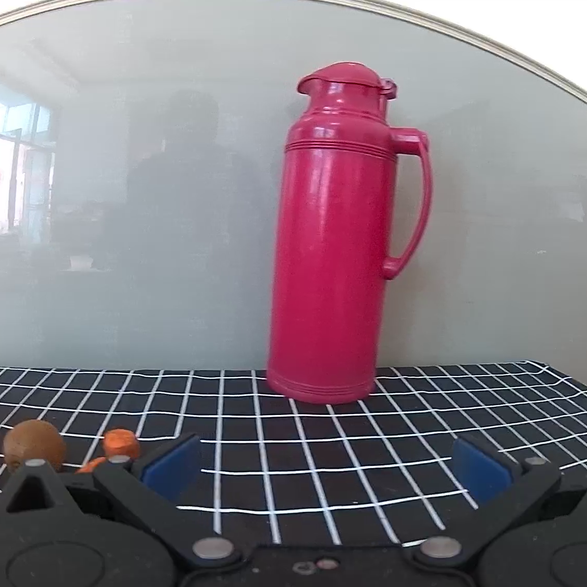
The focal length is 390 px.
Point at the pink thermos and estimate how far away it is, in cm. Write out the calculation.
Location: (338, 243)
Edge pixels: (277, 227), (420, 241)
Apparent span = sqrt((420 - 277)^2 + (241 - 227)^2) = 144 px
Actual span: about 16.3 cm
Depth = focal length * actual span / apparent span = 390 * 16.3 / 144 = 44.1 cm
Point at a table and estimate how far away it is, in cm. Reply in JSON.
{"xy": [389, 434], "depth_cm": 38.7}
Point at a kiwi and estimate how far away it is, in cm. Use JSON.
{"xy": [34, 450], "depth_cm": 21.6}
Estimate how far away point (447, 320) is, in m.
0.600
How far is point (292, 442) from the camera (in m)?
0.359
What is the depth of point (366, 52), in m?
0.442
